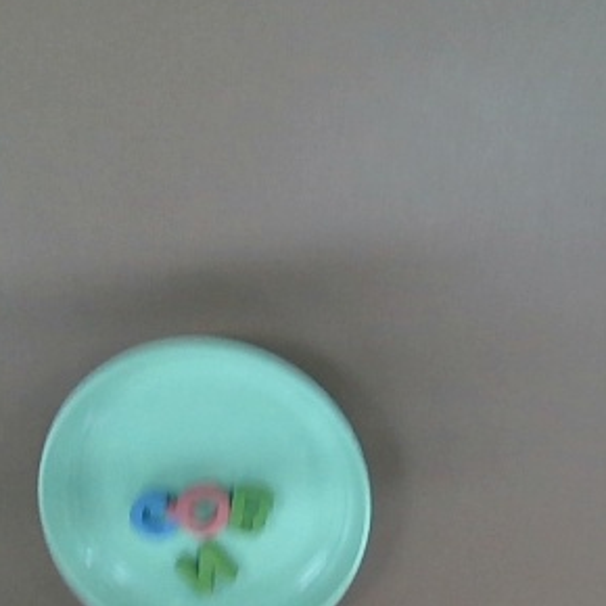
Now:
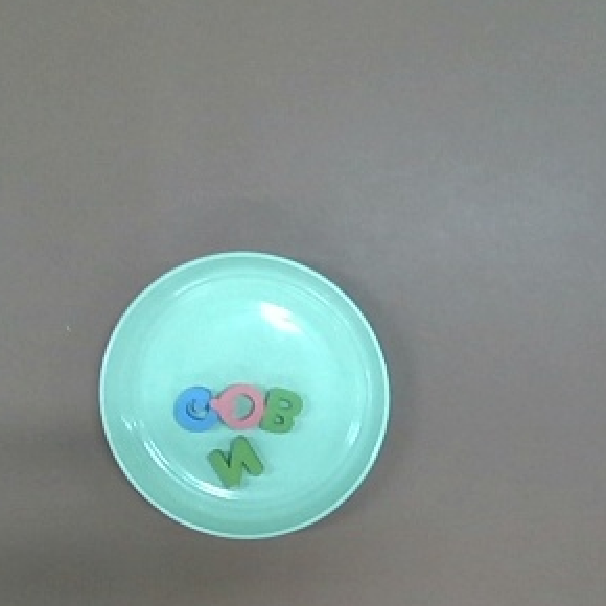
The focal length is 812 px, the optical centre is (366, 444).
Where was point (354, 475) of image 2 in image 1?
[340, 576]
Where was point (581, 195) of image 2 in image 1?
[586, 220]
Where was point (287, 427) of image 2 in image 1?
[259, 521]
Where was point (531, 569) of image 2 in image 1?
out of view
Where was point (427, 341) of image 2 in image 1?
[411, 414]
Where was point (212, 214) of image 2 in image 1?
[139, 293]
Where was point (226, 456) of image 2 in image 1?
[194, 564]
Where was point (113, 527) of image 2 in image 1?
out of view
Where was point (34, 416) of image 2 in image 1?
out of view
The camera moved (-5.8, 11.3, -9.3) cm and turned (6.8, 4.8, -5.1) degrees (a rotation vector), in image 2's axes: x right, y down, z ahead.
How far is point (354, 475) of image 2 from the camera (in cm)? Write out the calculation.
Match in image 1: (340, 576)
Lens distortion: small
With the camera's turn undone = (340, 576) rotated by (-6.8, -4.8, 5.1) degrees = (253, 673)
Shift in y = 673 - 475 = 198 px
Pixels from centre = 673 - 444 = 229 px
Depth = (focal length * move down - pixels from centre * move ahead) / shift = (812 * 11.3 - 229 * (-9.3)) / 198 = (9175.6 - (-2129.7)) / 198 = 11305.3 / 198 = 57.1 cm
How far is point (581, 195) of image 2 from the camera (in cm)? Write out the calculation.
Match in image 1: (586, 220)
Lens distortion: small
With the camera's turn undone = (586, 220) rotated by (-6.8, -4.8, 5.1) degrees = (524, 341)
Shift in y = 341 - 195 = 146 px
Pixels from centre = 341 - 444 = -103 px
Depth = (focal length * move down - pixels from centre * move ahead) / shift = (812 * 11.3 - (-103) * (-9.3)) / 146 = (9175.6 - 957.9) / 146 = 8217.7 / 146 = 56.3 cm
